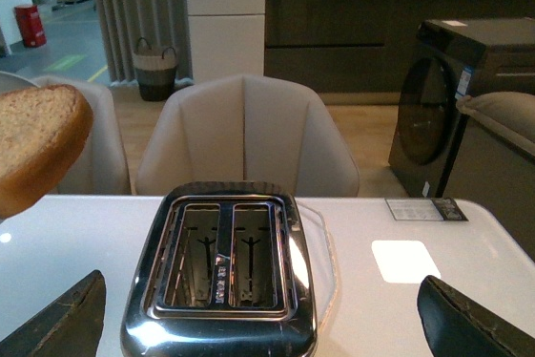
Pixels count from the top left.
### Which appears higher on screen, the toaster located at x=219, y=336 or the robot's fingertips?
The robot's fingertips

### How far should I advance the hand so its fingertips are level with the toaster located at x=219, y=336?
About 11.1 cm

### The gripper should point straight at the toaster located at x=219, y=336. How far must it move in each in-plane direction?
Left 1.6 cm, down 15.0 cm

